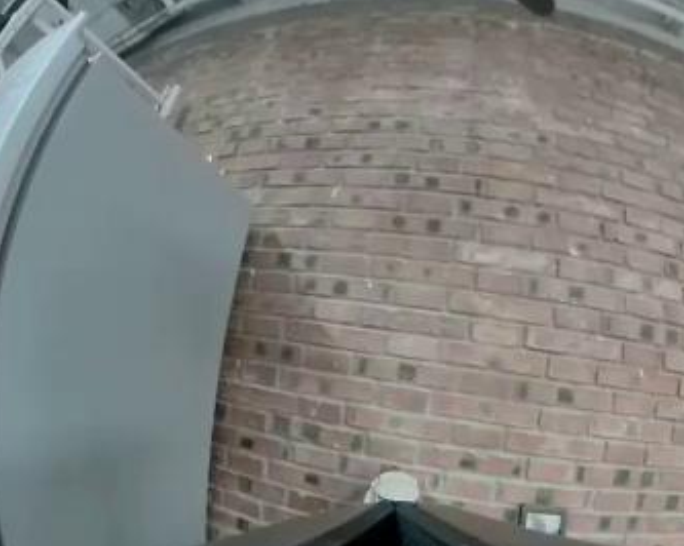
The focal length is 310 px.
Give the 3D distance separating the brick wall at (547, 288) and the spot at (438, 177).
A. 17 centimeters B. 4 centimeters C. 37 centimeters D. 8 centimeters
C
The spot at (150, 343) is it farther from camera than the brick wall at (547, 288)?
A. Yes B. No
B
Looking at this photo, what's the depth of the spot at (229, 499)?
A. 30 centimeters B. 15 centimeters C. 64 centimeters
C
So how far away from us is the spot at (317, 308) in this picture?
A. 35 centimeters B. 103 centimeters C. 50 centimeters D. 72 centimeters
D
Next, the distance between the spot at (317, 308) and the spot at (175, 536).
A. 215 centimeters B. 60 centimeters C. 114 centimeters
B
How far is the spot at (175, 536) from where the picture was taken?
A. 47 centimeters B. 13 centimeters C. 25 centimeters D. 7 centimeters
A
